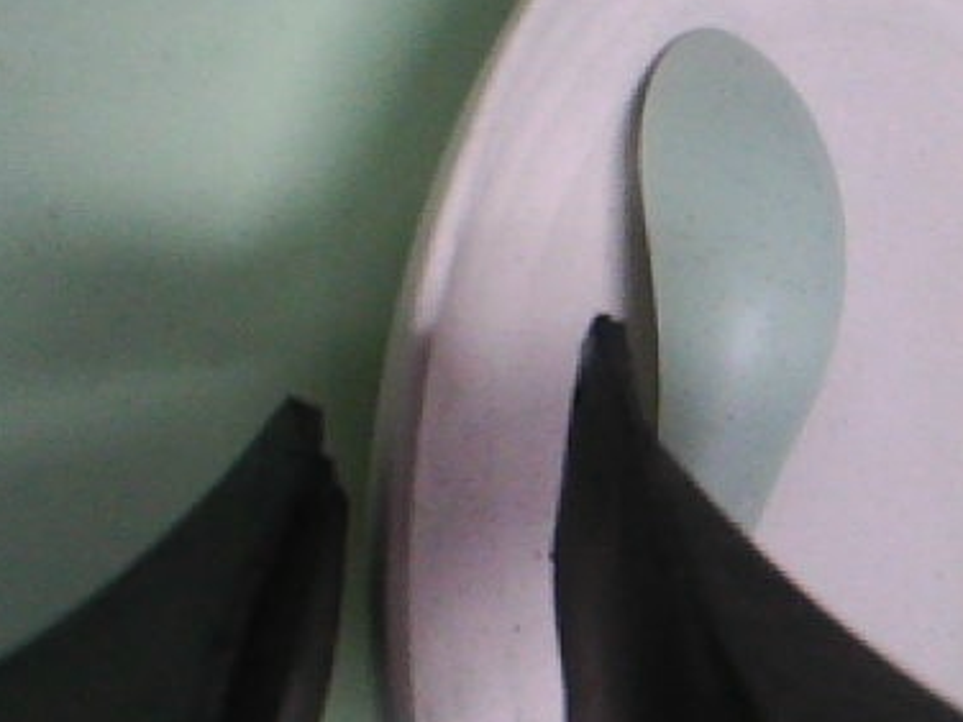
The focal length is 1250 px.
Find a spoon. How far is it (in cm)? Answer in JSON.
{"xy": [738, 185], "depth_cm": 16.8}
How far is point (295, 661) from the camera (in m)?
0.10
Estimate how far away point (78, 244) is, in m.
0.13
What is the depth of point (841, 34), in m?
0.20
